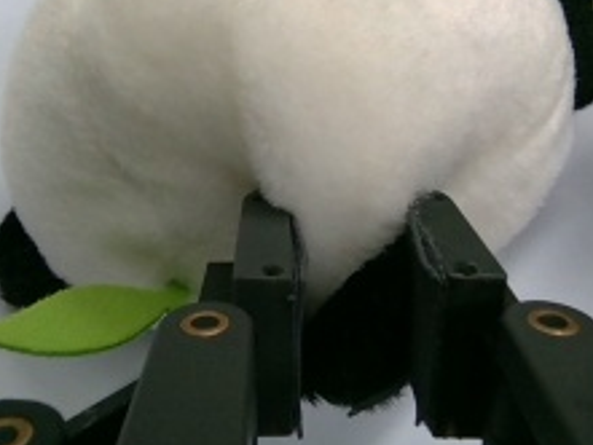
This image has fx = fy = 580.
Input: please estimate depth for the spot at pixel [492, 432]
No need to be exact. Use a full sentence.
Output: The distance between the lens and the spot at pixel [492, 432] is 8 centimeters.
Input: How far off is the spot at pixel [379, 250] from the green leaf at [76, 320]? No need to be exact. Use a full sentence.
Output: The Euclidean distance from the green leaf at [76, 320] to the spot at pixel [379, 250] measures 7 centimeters.
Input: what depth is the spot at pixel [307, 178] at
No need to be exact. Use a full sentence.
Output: Measured from the camera, the spot at pixel [307, 178] is 9 centimeters away.
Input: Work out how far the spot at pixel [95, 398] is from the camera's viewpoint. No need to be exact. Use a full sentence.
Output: The depth of the spot at pixel [95, 398] is 15 centimeters.
